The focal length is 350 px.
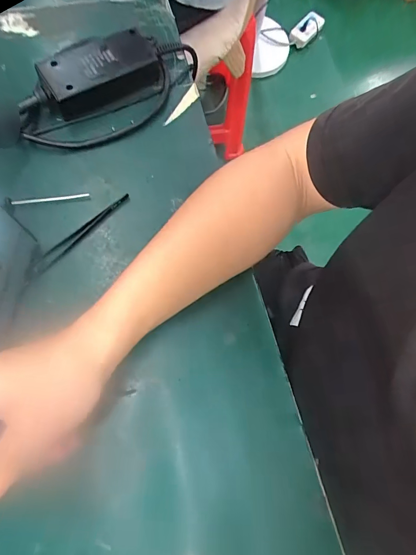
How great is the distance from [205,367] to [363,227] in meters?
0.181

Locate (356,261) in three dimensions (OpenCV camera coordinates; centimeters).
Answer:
(13.0, -1.4, 30.7)

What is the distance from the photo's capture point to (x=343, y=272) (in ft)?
1.100

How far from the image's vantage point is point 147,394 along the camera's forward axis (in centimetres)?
30.8

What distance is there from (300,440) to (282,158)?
0.814ft

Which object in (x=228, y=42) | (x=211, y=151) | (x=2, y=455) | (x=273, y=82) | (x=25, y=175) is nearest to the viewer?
(x=2, y=455)

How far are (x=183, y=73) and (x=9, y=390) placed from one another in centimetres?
36.4

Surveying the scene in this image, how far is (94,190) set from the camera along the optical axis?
1.164 ft

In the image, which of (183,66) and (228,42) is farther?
(228,42)

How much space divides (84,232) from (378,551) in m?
0.377

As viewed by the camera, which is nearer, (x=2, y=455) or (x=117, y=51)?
(x=2, y=455)

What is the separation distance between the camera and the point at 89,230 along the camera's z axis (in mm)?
340

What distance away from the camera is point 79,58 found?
354 millimetres

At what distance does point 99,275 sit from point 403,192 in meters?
0.259

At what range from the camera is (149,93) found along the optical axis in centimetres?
38.7

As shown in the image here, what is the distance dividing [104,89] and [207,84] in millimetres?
985

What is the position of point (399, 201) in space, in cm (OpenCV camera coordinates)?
(13.6, -5.4, 24.8)

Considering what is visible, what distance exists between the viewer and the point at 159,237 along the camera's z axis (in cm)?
28.0

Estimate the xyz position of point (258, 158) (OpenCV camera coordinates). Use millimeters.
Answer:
(44, -103, 304)

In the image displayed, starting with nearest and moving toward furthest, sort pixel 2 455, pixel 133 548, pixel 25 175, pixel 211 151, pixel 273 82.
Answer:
pixel 2 455 < pixel 133 548 < pixel 25 175 < pixel 211 151 < pixel 273 82

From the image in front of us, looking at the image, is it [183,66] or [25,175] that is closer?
[25,175]

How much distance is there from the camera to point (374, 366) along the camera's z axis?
0.320 m

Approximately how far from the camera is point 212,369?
12.63 inches
